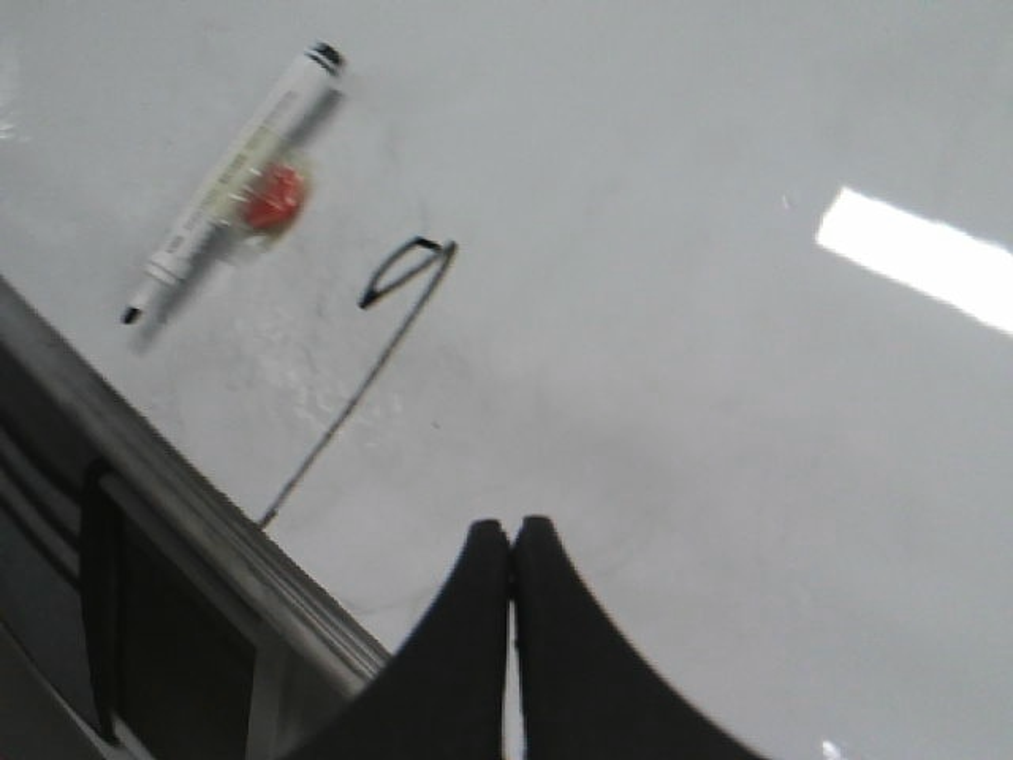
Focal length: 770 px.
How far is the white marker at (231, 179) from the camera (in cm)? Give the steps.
True size ~ 14.3 cm
Edge pixels: (122, 318), (333, 51)
Apparent size = sqrt((333 - 122)**2 + (318 - 51)**2) = 340 px
Distance = focal length * true size / apparent size = 770 * 14.3 / 340 = 32.4 cm
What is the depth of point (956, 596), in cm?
22.0
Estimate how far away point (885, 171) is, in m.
0.262
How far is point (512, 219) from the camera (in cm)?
30.0
